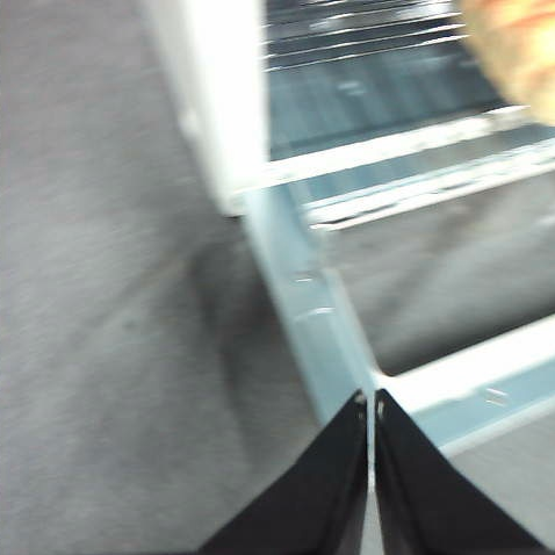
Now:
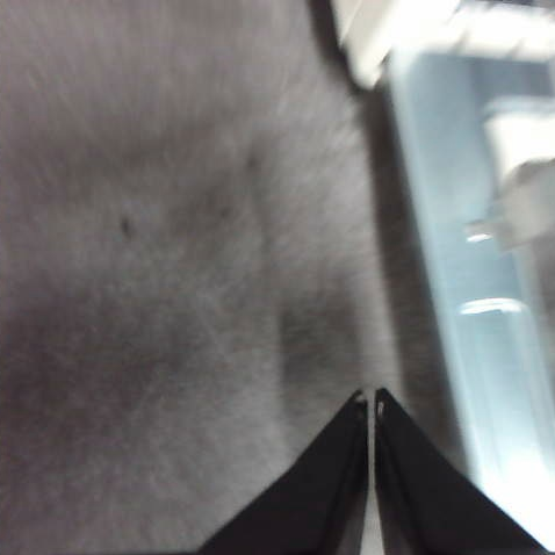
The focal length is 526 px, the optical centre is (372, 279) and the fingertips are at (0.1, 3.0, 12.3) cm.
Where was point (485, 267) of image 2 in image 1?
[308, 293]
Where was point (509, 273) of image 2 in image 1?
[324, 295]
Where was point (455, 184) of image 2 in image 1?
[286, 253]
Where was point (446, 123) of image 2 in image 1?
[280, 222]
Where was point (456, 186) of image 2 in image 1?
[286, 253]
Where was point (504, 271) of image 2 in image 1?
[321, 294]
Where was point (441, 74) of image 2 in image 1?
[276, 197]
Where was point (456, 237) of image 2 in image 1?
[289, 281]
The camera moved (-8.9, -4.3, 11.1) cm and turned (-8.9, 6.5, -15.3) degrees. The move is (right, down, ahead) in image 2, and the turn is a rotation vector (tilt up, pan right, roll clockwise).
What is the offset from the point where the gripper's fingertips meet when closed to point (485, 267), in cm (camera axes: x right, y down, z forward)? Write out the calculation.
Same point in image 1: (308, 293)
Lens distortion: small
Without the rotation = (308, 293) rotated by (8.9, -6.5, 15.3) degrees = (256, 185)
Parallax in x = 256 - 485 = -229 px
Pixels from centre = 256 - 372 = -116 px
Depth = (focal length · move right - pixels from centre · move ahead) / parallax = (526 · (-8.9) - (-116) · 11.1) / (-229) = (-4681.4 - (-1287.6)) / (-229) = -3393.8 / (-229) = 14.8 cm
Right of the camera = (x - centre x) · depth / focal length = (485 - 372) · 14.8 / 526 = 3.2 cm
Down from the camera = (y - centre y) · depth / focal length = (267 - 279) · 14.8 / 526 = -0.3 cm
From the fingertips = (right, down, depth) - fingertips = (3.2, -0.3, 14.8) - (0.1, 3.0, 12.3) = (3.1, -3.3, 2.5) cm
Would the fingertips close on that exact spot? no
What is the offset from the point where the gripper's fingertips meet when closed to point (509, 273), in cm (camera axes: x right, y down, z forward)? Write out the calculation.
Same point in image 1: (324, 295)
Lens distortion: small
Without the rotation = (324, 295) rotated by (8.9, -6.5, 15.3) degrees = (271, 192)
Parallax in x = 271 - 509 = -238 px
Pixels from centre = 271 - 372 = -101 px
Depth = (focal length · move right - pixels from centre · move ahead) / parallax = (526 · (-8.9) - (-101) · 11.1) / (-238) = (-4681.4 - (-1121.1)) / (-238) = -3560.3 / (-238) = 15.0 cm
Right of the camera = (x - centre x) · depth / focal length = (509 - 372) · 15.0 / 526 = 3.9 cm
Down from the camera = (y - centre y) · depth / focal length = (273 - 279) · 15.0 / 526 = -0.2 cm
From the fingertips = (right, down, depth) - fingertips = (3.9, -0.2, 15.0) - (0.1, 3.0, 12.3) = (3.8, -3.2, 2.7) cm
Would the fingertips close on that exact spot? no
